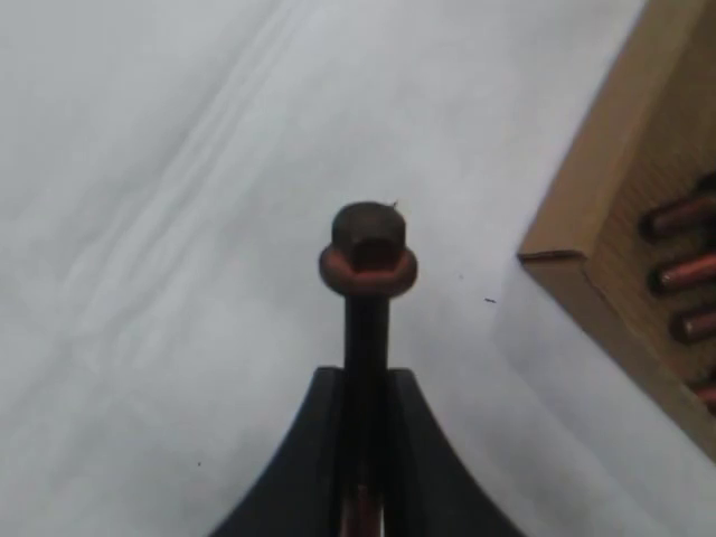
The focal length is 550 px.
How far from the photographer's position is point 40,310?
0.188 m

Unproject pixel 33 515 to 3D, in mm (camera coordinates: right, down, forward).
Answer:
(-106, 88, 181)

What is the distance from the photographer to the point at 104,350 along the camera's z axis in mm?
190

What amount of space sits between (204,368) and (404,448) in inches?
4.78

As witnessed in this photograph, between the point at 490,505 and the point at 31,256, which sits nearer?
the point at 490,505

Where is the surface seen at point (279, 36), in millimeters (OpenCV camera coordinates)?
(-30, -80, 212)

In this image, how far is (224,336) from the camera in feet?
0.641

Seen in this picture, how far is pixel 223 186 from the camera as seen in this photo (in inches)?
7.91

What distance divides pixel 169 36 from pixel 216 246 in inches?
3.19

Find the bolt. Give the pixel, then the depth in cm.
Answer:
(368, 252), 9.4 cm

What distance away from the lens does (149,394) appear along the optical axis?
0.624 ft

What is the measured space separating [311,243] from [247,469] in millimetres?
81

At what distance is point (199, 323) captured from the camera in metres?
0.195

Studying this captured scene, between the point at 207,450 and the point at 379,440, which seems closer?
the point at 379,440

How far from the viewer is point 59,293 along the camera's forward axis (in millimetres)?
190

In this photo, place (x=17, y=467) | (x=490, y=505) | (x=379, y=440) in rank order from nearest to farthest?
(x=490, y=505)
(x=379, y=440)
(x=17, y=467)

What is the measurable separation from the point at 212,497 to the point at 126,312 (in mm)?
69

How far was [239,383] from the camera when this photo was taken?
19.4 centimetres
